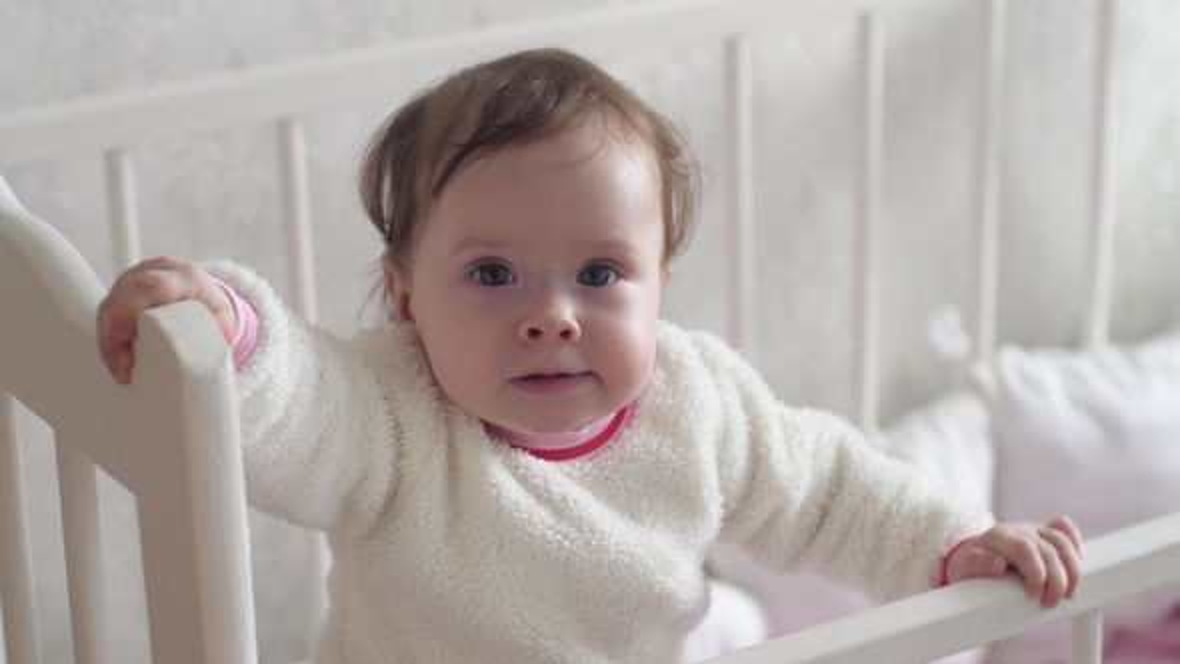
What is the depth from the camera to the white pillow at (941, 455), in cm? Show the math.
Edges: (872, 443), (992, 443)
Real span across the view ≈ 7.8 cm
Span in the image = 992 − 872 = 120 px
Focal length ≈ 2420 px
Depth = focal length × real span ÷ span in the image = 2420 × 7.8 ÷ 120 = 157.3 cm
